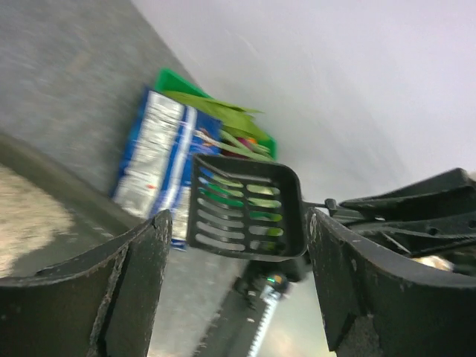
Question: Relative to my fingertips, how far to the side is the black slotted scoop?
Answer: 0.3 inches to the right.

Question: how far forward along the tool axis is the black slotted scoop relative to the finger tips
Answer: 2.8 inches.

